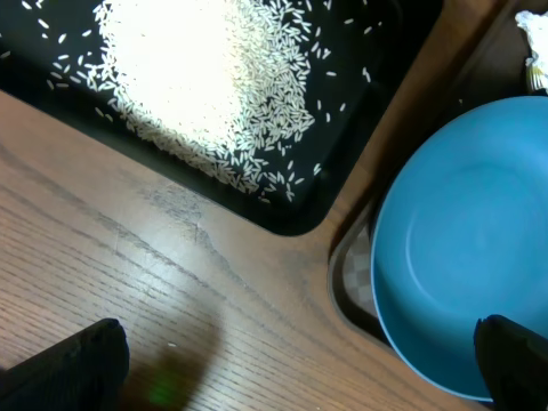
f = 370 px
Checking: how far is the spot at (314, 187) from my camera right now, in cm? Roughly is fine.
26 centimetres
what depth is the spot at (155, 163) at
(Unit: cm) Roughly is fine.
25 centimetres
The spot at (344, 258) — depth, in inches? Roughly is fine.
11 inches
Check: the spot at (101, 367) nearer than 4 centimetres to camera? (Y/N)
N
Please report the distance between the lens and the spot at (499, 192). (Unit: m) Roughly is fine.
0.27 metres
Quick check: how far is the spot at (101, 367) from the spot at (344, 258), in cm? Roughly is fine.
20 centimetres
